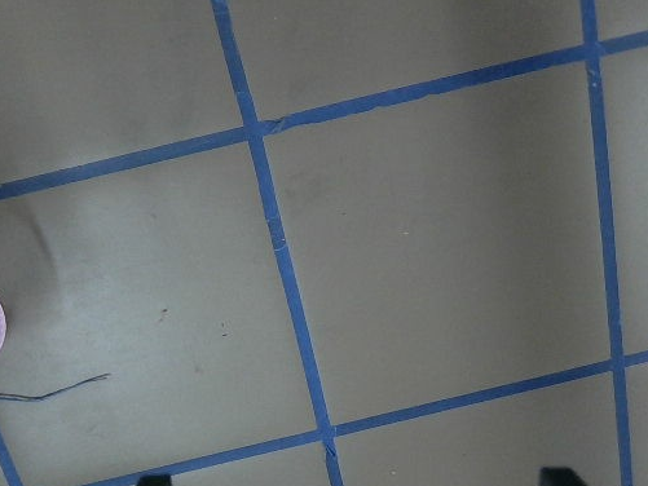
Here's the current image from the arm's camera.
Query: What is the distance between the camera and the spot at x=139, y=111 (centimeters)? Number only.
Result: 40.2
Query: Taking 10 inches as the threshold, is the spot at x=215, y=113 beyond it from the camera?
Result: Yes
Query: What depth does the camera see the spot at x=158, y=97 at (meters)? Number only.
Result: 0.401
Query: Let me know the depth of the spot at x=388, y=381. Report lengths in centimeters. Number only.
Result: 46.6
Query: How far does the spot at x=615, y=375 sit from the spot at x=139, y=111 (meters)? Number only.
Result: 0.413
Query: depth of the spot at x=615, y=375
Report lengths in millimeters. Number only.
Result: 482
